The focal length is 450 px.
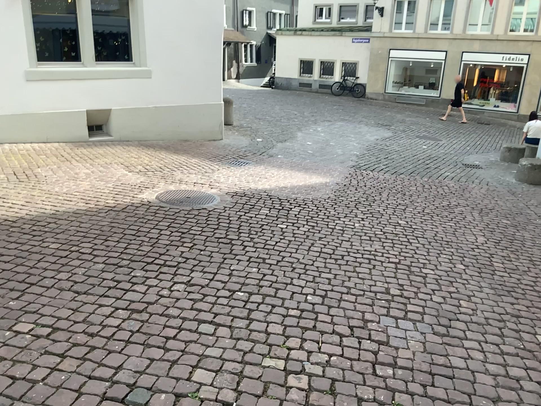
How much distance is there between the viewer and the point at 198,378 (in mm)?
2109

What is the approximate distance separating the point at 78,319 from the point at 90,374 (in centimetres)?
52

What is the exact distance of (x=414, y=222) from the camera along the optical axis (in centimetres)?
489

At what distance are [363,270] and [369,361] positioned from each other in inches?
46.9

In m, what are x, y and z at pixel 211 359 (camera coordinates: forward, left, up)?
(2.27, 0.28, -0.79)

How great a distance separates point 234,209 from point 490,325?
2712 mm

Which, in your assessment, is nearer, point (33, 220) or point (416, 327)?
point (416, 327)

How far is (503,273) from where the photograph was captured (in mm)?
3750

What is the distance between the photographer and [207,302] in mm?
2830

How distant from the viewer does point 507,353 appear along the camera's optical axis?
101 inches

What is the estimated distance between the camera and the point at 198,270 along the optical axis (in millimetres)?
3254

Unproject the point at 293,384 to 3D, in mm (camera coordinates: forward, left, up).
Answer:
(2121, -131, -858)

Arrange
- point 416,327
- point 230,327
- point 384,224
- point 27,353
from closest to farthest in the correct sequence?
point 27,353, point 230,327, point 416,327, point 384,224

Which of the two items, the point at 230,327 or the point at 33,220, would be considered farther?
the point at 33,220

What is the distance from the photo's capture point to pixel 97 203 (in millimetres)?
4660

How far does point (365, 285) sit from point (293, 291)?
0.56 meters

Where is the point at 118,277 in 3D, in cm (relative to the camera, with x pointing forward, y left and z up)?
(304, 100, -50)

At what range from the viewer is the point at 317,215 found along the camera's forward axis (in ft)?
15.8

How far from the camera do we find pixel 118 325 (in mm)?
2475

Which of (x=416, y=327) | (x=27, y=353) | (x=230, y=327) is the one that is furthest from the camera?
(x=416, y=327)

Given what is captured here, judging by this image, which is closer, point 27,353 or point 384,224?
point 27,353

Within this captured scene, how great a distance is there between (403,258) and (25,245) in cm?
304

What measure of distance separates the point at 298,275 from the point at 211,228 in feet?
3.78
